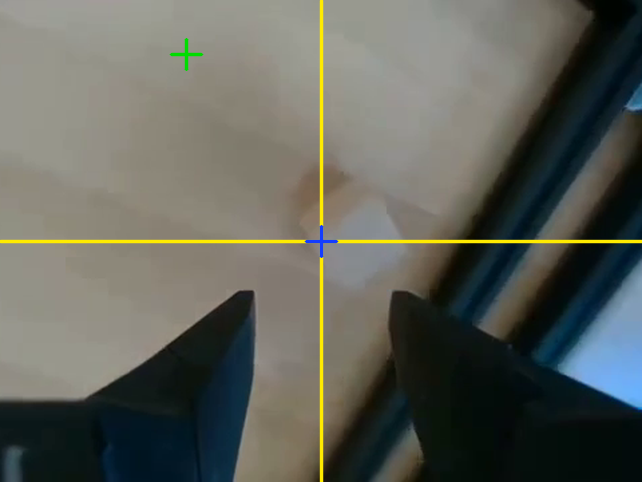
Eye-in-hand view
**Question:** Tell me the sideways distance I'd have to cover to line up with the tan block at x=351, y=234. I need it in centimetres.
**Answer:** 1.6 cm right

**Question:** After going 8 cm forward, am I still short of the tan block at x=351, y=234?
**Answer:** Nope

